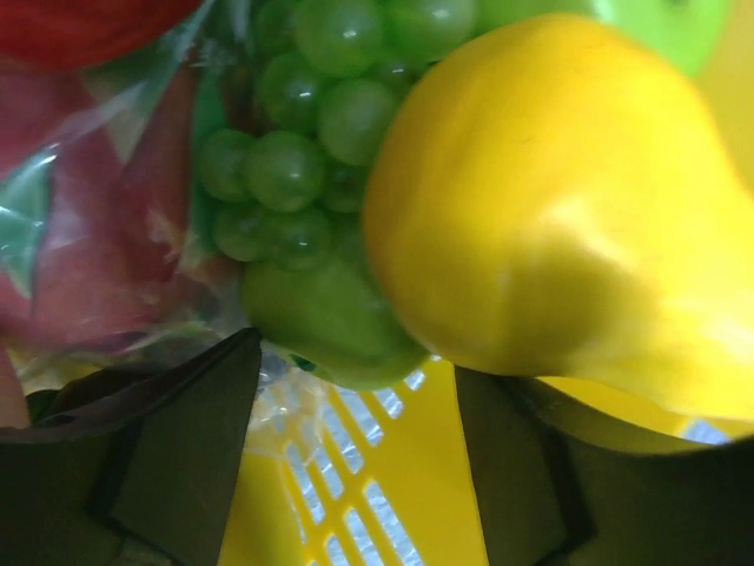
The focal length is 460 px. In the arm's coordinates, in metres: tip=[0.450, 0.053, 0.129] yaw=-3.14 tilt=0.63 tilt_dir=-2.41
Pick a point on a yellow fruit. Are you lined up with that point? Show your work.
Yellow fruit: pixel (554, 201)
Spot straight below the gripper: (357, 340)
Gap right in the picture ≈ 0.007 m
Gap up in the picture ≈ 0.062 m
Picture right, in the arm's axes = (cos(yaw), sin(yaw)) = (cos(-3.14), sin(-3.14)) = (-1.000, -0.002)
Picture up, in the arm's axes = (-sin(yaw), cos(yaw)) = (0.002, -1.000)
Move = gap right * picture right + gap up * picture up = 0.007 * (-1.000, -0.002) + 0.062 * (0.002, -1.000) = (-0.007, -0.062) m
Goal = tip + move = (0.450, 0.053) + (-0.007, -0.062) = (0.443, -0.009) m
Length of the move = sqrt((-0.007)^2 + (-0.062)^2) = 0.062 m
Lined up (within 0.02 m)? 0.062 >= 0.02, so no
